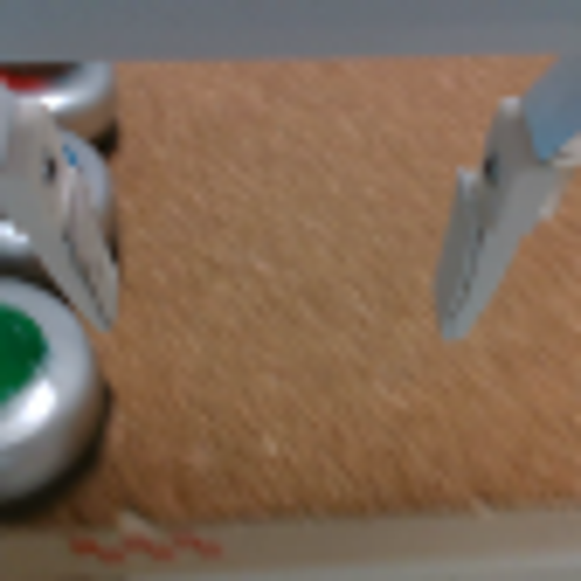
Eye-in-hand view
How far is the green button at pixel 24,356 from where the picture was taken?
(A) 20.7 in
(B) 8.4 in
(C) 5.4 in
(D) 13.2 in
B

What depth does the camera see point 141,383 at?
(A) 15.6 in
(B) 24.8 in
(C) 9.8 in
C

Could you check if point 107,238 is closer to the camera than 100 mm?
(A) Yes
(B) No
B

